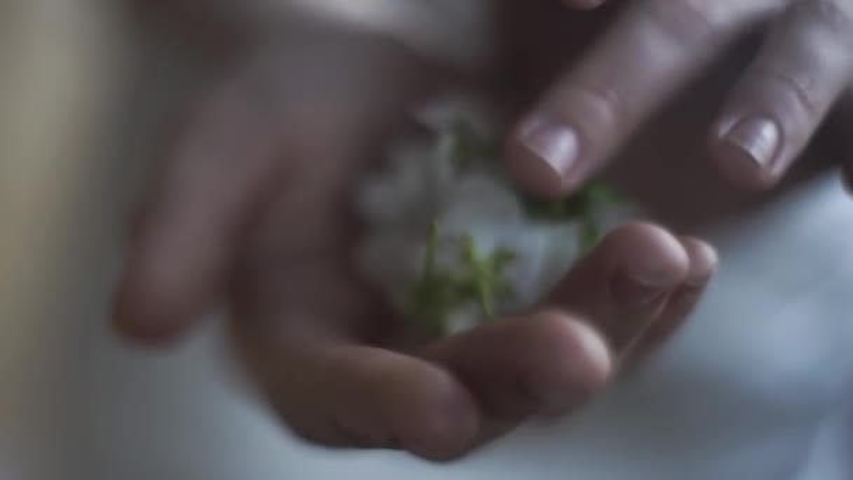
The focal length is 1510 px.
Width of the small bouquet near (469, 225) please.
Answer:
5.8 cm
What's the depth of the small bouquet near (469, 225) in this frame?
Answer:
36.3 cm
